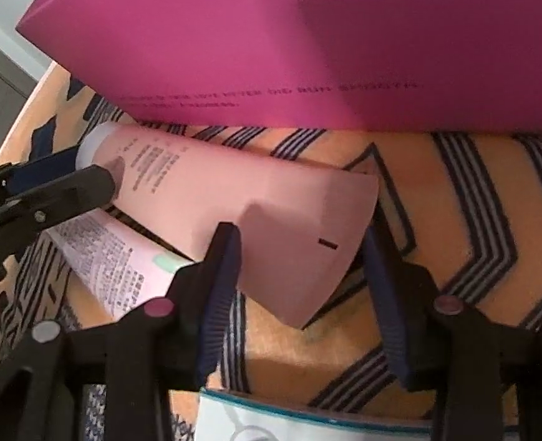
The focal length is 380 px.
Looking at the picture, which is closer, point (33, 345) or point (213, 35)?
point (33, 345)

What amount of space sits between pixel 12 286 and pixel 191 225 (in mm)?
219

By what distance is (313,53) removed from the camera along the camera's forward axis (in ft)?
0.35

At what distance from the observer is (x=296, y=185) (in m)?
0.13

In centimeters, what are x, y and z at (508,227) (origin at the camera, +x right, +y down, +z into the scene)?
(7.3, 0.5, 10.4)

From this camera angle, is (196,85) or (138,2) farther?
(196,85)

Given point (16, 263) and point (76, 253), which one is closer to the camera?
point (76, 253)

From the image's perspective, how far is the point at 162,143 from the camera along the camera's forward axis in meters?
0.17

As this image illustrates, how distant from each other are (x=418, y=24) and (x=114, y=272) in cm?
15.5

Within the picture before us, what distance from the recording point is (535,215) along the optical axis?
0.327 ft

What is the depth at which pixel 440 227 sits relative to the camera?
11.7 cm

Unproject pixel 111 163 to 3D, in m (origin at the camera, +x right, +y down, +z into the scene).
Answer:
(-0.081, -0.026, 0.183)

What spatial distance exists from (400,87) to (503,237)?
58 millimetres

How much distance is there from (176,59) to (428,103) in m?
0.10

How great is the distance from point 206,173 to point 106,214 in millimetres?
69

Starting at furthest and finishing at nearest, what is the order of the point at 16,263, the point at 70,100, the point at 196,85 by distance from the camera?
the point at 70,100, the point at 16,263, the point at 196,85

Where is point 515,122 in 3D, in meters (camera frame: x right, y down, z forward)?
(0.079, -0.028, 0.103)

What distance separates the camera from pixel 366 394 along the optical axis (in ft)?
0.36

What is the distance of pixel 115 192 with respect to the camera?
0.18 meters

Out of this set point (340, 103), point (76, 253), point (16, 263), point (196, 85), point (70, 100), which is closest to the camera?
point (340, 103)

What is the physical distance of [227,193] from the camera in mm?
144

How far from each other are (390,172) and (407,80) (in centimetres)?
3.8

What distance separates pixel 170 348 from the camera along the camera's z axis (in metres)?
0.08
